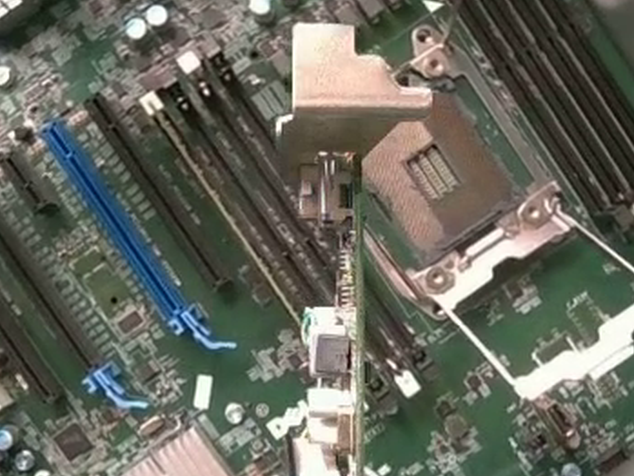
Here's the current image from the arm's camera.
Q1. How far apart are the spot at pixel column 460, row 53 and the spot at pixel column 297, row 302 in real space, point to point? [centimeters] No need to be exact.
A1. 12cm.

Q2. Report the point-to-point distance between the spot at pixel column 80, row 327 and the spot at pixel column 549, row 29. [centimeters] No need to be exact.
A2. 22cm.

Q3. Say the depth of the spot at pixel column 297, row 302. [centimeters] No need to be exact.
A3. 29cm.

Q4. Compute the depth of the spot at pixel column 554, row 447 in camera coordinates. [centimeters] No need to be exact.
A4. 29cm.

Q5. For this image, determine the depth of the spot at pixel column 251, row 62. [centimeters] No need to be exact.
A5. 29cm.

Q6. How far into the scene is the spot at pixel column 549, row 29, counting from the camera? [centimeters] No need to be exact.
A6. 30cm.

Q7. What is the distance between the camera and the spot at pixel column 80, row 327? [centimeters] No need to be exact.
A7. 28cm.

